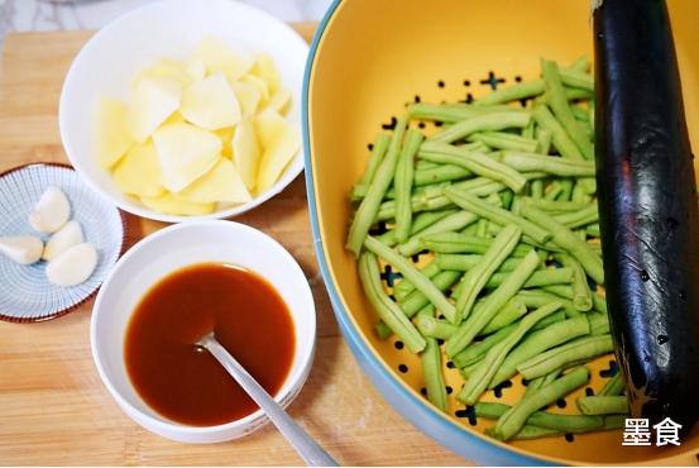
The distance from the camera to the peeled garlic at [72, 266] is 55.3 centimetres.
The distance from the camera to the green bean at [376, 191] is 56.3 centimetres.
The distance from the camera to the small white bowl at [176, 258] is 55.5 centimetres.
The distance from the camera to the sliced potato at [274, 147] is 58.2 centimetres.
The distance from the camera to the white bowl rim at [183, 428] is 49.2 centimetres.
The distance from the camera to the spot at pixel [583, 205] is 57.0 centimetres.
